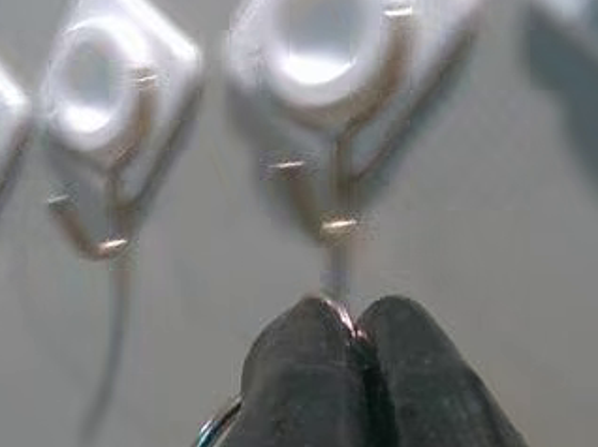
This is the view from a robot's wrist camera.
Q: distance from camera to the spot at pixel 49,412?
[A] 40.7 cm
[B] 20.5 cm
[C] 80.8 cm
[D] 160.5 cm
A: [B] 20.5 cm
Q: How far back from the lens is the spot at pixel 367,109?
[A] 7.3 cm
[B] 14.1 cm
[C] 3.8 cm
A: [B] 14.1 cm
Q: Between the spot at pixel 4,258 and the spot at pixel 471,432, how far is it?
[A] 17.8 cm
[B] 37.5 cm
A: [A] 17.8 cm
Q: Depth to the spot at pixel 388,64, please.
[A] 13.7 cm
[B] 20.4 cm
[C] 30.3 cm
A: [A] 13.7 cm
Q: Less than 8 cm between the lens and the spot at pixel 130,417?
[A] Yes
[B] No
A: [B] No
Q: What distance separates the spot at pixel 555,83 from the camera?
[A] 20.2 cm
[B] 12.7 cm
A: [B] 12.7 cm
